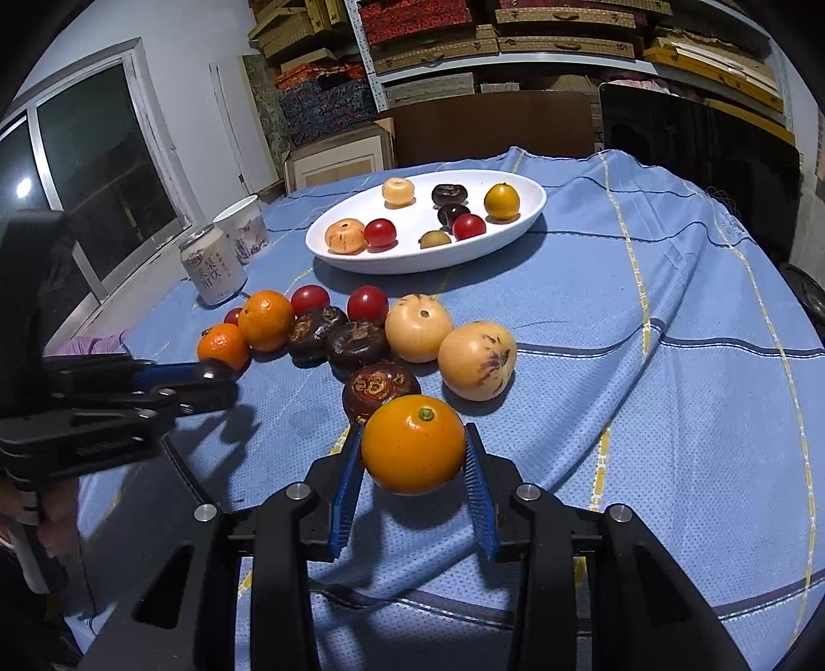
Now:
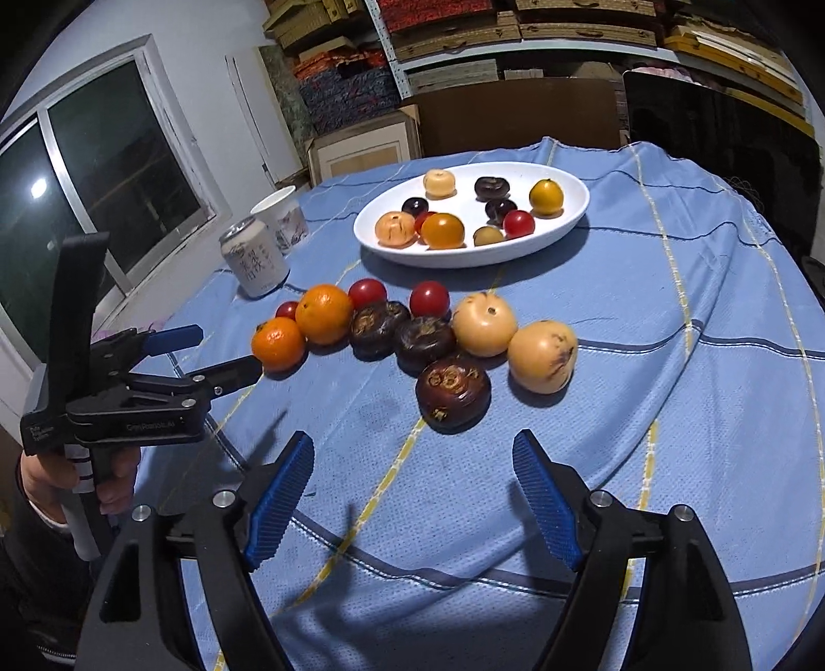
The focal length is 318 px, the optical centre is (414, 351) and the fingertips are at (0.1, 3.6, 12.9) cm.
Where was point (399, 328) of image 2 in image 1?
[332, 333]
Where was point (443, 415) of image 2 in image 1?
[365, 421]
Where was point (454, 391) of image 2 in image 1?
[378, 397]
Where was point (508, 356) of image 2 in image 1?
[439, 361]
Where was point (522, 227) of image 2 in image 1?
[472, 232]
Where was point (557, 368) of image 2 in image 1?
[488, 372]
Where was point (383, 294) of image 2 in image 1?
[325, 301]
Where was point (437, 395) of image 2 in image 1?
[361, 400]
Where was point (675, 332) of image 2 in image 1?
[632, 333]
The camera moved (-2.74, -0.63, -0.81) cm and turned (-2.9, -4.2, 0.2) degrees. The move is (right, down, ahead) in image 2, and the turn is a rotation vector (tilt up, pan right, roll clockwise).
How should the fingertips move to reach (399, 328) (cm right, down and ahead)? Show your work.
Same point in image 1: (332, 333)
Lens distortion: small
Corrected for the turn = (332, 333) rotated by (2.9, 4.2, -0.2) degrees = (356, 317)
Parallax in x = 356 - 399 = -43 px
Pixels from centre = 356 - 414 = -58 px
Depth = (focal length * move right - pixels from centre * move ahead) / parallax = (318 * (-2.74) - (-58) * (-0.81)) / (-43) = (-871.32 - 46.98) / (-43) = -918.3 / (-43) = 21.4 cm
Right of the camera = (x - centre x) * depth / focal length = (399 - 414) * 21.4 / 318 = -1.0 cm
Down from the camera = (y - centre y) * depth / focal length = (328 - 351) * 21.4 / 318 = -1.5 cm
From the fingertips = (right, down, depth) - fingertips = (-1.0, -1.5, 21.4) - (0.1, 3.6, 12.9) = (-1.1, -5.1, 8.5) cm
Between the fingers? no
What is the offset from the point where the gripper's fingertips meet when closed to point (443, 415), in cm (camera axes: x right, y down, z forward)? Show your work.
Same point in image 1: (365, 421)
Lens distortion: small
Corrected for the turn = (365, 421) rotated by (2.9, 4.2, -0.2) degrees = (389, 404)
Parallax in x = 389 - 443 = -54 px
Pixels from centre = 389 - 414 = -25 px
Depth = (focal length * move right - pixels from centre * move ahead) / parallax = (318 * (-2.74) - (-25) * (-0.81)) / (-54) = (-871.32 - 20.25) / (-54) = -891.57 / (-54) = 16.5 cm
Right of the camera = (x - centre x) * depth / focal length = (443 - 414) * 16.5 / 318 = 1.5 cm
Down from the camera = (y - centre y) * depth / focal length = (415 - 351) * 16.5 / 318 = 3.3 cm
From the fingertips = (right, down, depth) - fingertips = (1.5, 3.3, 16.5) - (0.1, 3.6, 12.9) = (1.4, -0.3, 3.6) cm
Between the fingers? no
